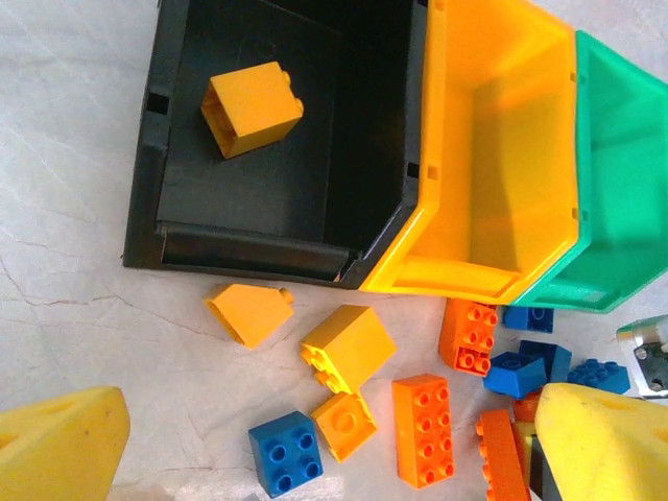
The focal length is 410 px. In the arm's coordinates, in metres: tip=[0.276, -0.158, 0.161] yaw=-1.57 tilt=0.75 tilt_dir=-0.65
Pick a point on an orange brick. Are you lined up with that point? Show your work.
Orange brick: at (423, 428)
Spot straight below the gripper: (197, 347)
Gap right in the picture ≈ 0.135 m
Gap up in the picture ≈ -0.056 m
Picture right, in the arm's axes = (cos(yaw), sin(yaw)) = (cos(-1.57), sin(-1.57)) = (0.001, -1.000)
Picture up, in the arm's axes = (-sin(yaw), cos(yaw)) = (1.000, 0.001)
Move = gap right × picture right + gap up × picture up = 0.135 × (0.001, -1.000) + (-0.056) × (1.000, 0.001) = (-0.056, -0.135) m
Goal = tip + move = (0.276, -0.158) + (-0.056, -0.135) = (0.220, -0.293) m
Distance to move = √((-0.056)² + (-0.135)²) = 0.146 m
Lined up (within 0.02 m)? 0.146 ≥ 0.02, so no
